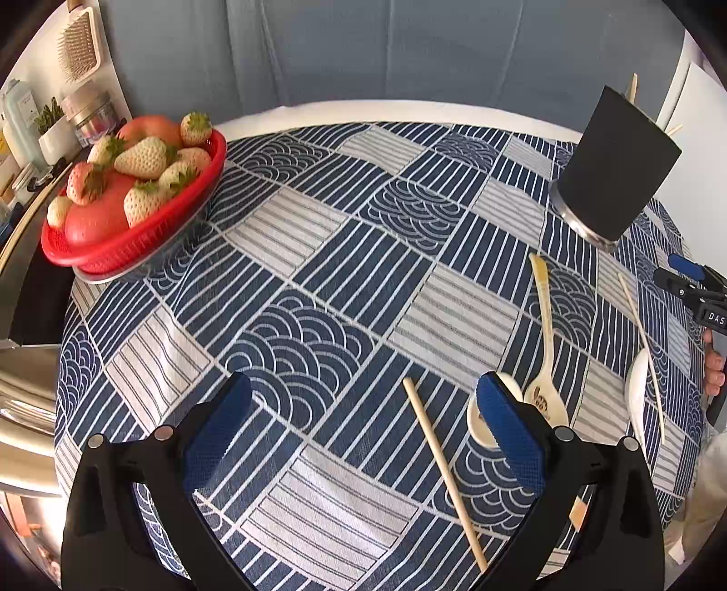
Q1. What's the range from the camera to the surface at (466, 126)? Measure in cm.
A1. It's roughly 31.8 centimetres from the lens.

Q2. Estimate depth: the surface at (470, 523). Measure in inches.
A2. Around 4.4 inches.

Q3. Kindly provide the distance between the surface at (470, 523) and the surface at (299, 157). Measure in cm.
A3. Close to 33.9 centimetres.

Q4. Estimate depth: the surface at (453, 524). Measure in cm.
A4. Somewhere near 11.3 centimetres.

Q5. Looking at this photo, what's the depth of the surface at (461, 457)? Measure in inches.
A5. 5.3 inches from the camera.

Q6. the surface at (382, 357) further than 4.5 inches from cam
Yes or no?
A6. Yes.

